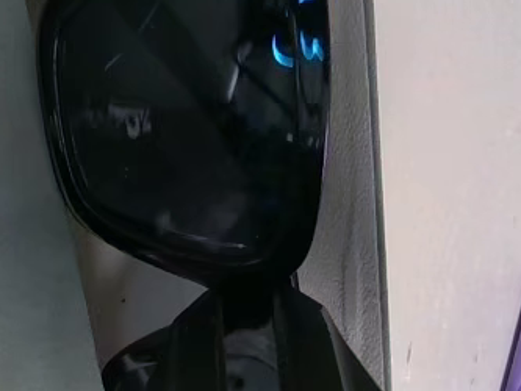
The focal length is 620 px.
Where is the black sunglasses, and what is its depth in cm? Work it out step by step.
Position in the image: (183, 105)
Edge pixels: (41, 94), (329, 94)
Apparent span = 329 - 41 = 288 px
True span ≈ 5.3 cm
Depth = focal length · true span / apparent span = 620 · 5.3 / 288 = 11.4 cm
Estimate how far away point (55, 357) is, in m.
0.131
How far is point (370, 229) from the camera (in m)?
0.153
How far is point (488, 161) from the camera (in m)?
0.250
